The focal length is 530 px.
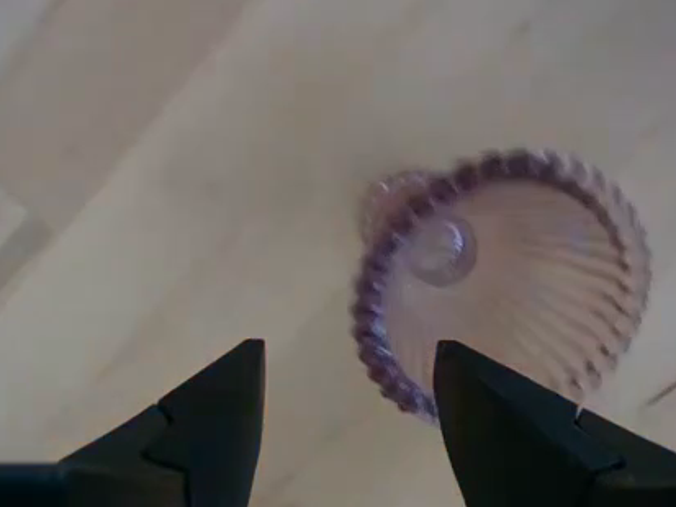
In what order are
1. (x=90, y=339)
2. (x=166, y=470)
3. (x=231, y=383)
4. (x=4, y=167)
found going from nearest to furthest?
(x=166, y=470) < (x=231, y=383) < (x=4, y=167) < (x=90, y=339)

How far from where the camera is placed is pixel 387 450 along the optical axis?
0.233 m

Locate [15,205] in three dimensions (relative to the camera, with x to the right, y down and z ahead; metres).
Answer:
(-0.117, -0.018, 0.184)

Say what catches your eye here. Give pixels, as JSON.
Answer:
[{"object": "pale pink candle stick holder", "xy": [501, 282]}]

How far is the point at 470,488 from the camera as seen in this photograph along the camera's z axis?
0.089 metres

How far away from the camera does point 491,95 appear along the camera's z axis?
19.5 cm

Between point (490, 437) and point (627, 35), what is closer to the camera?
point (490, 437)

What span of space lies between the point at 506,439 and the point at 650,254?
0.580ft

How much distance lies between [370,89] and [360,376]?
0.114 m

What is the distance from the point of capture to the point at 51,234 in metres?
0.188

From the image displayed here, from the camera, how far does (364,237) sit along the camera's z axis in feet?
0.666

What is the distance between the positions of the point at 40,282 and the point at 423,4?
171 millimetres

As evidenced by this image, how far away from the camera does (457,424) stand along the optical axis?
0.094m

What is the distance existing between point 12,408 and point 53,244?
7.4 cm

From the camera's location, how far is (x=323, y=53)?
0.183m

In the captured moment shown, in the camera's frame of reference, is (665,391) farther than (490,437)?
Yes

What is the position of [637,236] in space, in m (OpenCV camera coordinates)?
(0.117, -0.007, 0.217)

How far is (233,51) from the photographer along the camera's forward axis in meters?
0.179
